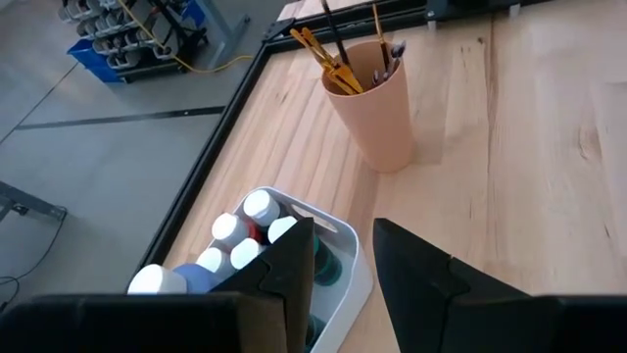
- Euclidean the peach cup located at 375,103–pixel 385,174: 11.5 cm
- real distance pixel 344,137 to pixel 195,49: 303.9 cm
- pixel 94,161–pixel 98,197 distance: 52.4 cm
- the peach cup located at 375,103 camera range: 28.1 cm
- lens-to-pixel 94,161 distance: 261.4 cm
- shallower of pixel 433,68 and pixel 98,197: pixel 433,68
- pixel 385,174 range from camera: 37.4 cm
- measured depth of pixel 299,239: 8.7 cm
